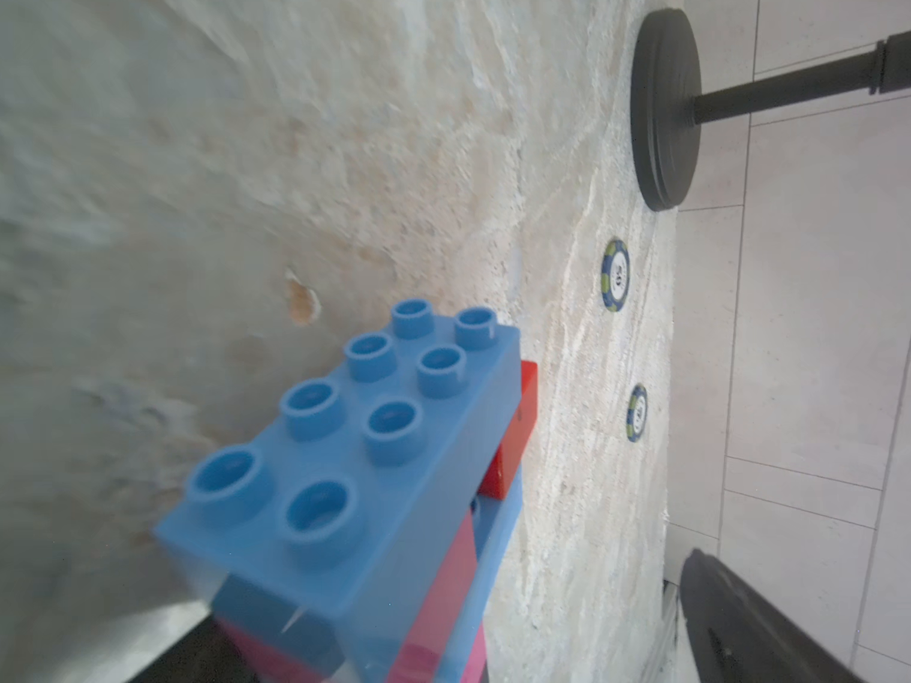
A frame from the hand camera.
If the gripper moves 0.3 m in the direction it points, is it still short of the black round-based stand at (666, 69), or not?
No.
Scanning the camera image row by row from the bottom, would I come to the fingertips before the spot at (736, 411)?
Yes.
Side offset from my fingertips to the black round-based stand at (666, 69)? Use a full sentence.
The left/right gap between the gripper fingers and the black round-based stand at (666, 69) measures 0.105 m right.
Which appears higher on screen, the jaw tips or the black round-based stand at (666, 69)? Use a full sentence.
The black round-based stand at (666, 69) is higher in the picture.
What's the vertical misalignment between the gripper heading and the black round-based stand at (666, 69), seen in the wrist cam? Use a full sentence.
Seen from the wrist camera, the black round-based stand at (666, 69) sits off the gripper axis vertically, at 0.115 m up.
